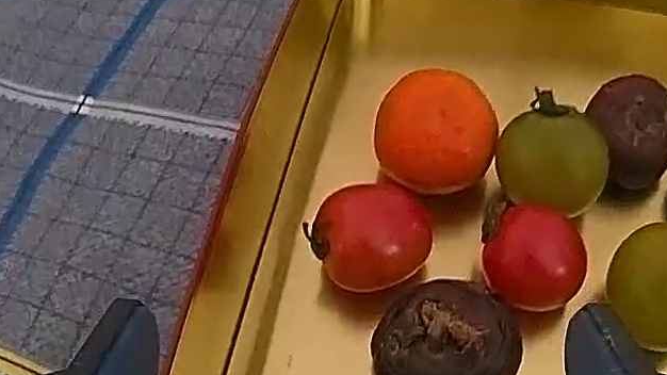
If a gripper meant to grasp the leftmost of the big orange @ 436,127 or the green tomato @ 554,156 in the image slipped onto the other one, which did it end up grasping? the green tomato
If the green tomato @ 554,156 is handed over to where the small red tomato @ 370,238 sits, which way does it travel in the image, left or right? left
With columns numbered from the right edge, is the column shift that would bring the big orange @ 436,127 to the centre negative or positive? positive
